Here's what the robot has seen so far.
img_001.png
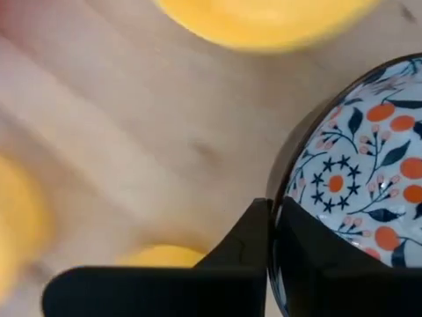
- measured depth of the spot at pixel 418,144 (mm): 140
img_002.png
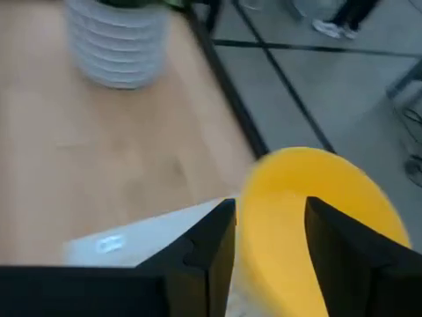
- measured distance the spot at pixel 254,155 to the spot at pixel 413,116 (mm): 2475
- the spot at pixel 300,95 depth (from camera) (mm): 1978
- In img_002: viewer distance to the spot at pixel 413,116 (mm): 2236
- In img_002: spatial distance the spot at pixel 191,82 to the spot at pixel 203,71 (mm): 42
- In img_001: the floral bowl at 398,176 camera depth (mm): 147
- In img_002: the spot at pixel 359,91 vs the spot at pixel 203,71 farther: spot at pixel 359,91
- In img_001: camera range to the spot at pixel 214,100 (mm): 173
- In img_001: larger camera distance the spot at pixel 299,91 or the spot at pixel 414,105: spot at pixel 299,91
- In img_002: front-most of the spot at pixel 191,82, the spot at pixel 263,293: spot at pixel 263,293
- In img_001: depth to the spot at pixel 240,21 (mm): 154
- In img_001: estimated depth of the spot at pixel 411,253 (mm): 143
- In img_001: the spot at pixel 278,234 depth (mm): 89
